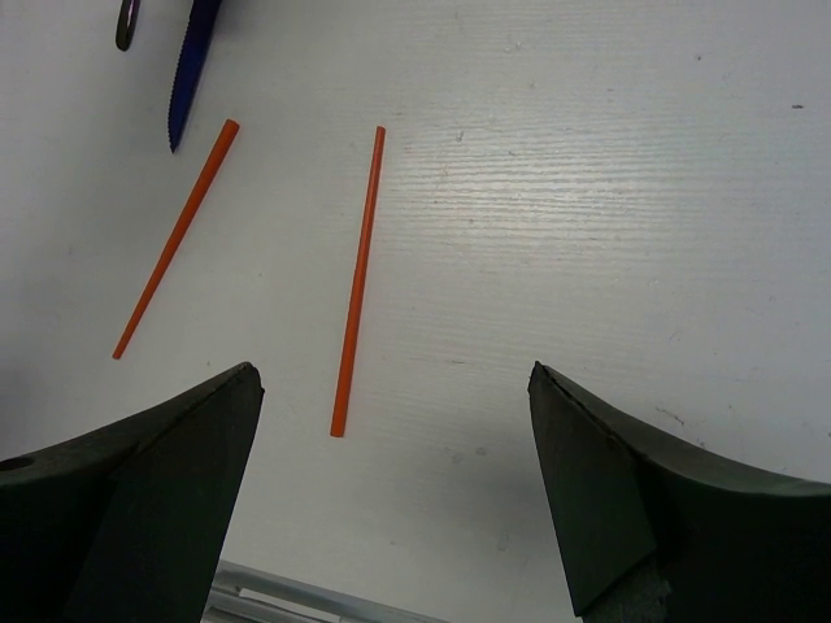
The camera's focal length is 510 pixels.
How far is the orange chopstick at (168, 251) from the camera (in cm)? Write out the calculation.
Physical span ≈ 18.8 cm
Edges: (115, 358), (234, 120)
Span in the image = √((234 - 115)² + (358 - 120)²) = 266 px
Distance from the camera = focal length · physical span / span in the image = 510 · 18.8 / 266 = 36.0 cm
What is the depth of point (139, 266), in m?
0.355
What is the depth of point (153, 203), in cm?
35.0
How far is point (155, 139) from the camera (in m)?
0.348
